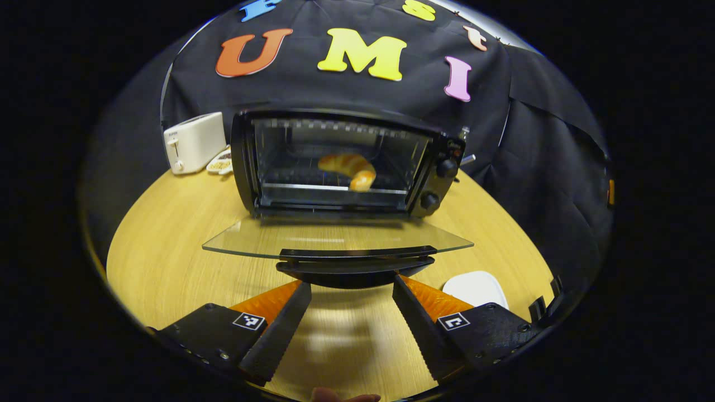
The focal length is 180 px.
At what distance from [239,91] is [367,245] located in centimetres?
76.2

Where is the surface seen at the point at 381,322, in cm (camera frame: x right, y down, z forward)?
(3.1, 15.9, 16.9)

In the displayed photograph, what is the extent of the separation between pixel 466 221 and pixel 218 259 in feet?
1.620

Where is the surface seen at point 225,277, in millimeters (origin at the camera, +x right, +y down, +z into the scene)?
(-175, 110, 173)

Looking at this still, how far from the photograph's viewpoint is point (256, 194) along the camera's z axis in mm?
248

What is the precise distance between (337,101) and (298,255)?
2.170 feet

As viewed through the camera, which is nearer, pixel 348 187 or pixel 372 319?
pixel 372 319

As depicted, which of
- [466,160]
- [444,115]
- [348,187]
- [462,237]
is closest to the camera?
[348,187]

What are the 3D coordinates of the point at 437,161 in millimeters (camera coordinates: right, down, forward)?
(122, -75, 239)

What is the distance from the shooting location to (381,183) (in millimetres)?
307

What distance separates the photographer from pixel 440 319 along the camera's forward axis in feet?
0.220

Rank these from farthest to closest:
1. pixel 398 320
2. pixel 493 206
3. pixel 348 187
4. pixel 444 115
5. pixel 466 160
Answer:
1. pixel 444 115
2. pixel 493 206
3. pixel 466 160
4. pixel 348 187
5. pixel 398 320

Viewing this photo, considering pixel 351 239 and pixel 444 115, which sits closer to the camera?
pixel 351 239

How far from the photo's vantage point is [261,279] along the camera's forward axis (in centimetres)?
19.0

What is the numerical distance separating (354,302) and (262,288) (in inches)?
4.63

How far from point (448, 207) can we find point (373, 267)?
348 millimetres

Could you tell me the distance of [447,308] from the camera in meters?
0.082

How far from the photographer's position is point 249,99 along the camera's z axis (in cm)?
47.7

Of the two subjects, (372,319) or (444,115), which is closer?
(372,319)

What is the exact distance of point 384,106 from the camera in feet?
1.983

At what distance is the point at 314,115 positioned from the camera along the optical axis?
184 millimetres

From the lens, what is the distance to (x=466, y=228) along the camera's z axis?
0.341 meters

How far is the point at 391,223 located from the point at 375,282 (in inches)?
7.92
